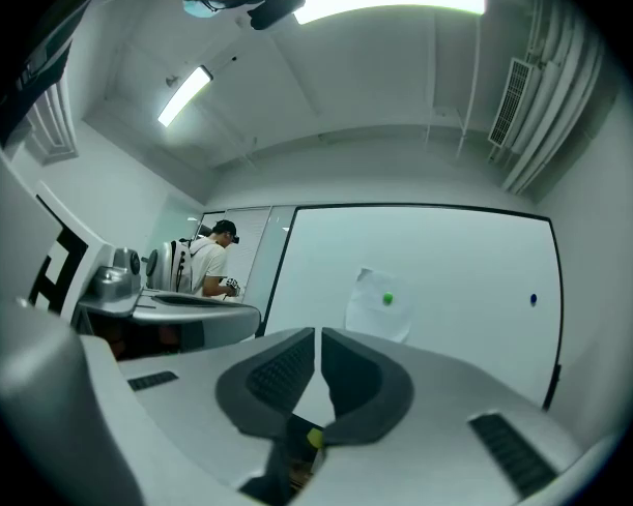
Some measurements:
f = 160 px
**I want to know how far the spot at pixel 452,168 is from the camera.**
about 131.5 centimetres

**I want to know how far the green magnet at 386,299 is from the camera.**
about 45.6 centimetres

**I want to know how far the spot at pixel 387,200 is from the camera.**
about 150.1 centimetres

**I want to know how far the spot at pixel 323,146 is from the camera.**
about 206.7 centimetres

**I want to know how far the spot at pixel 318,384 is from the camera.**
about 45.2 centimetres

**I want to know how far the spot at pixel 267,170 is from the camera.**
about 233.2 centimetres

